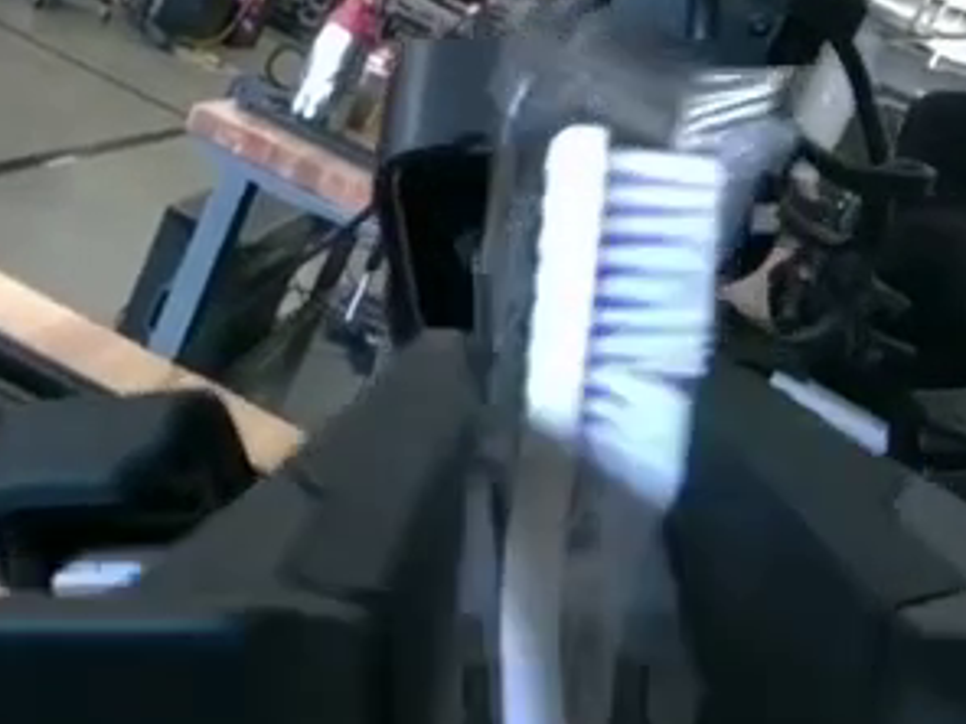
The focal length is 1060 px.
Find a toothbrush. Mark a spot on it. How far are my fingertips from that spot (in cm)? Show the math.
Where the fingertips would meet: pixel (558, 402), depth ≈ 11.0 cm
Toothbrush: pixel (631, 197), depth ≈ 9.1 cm
Ahead = object depth - fingertip depth = 9.1 - 11.0 = -1.9 cm
Right of the fingertips ≈ 0.5 cm
Down from the fingertips ≈ -2.1 cm
Distance = √(ahead² + right² + down²) = √((-1.9)² + 0.5² + (-2.1)²) = 2.9 cm
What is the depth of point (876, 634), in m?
0.059
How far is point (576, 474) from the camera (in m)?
0.090
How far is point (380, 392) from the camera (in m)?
0.090
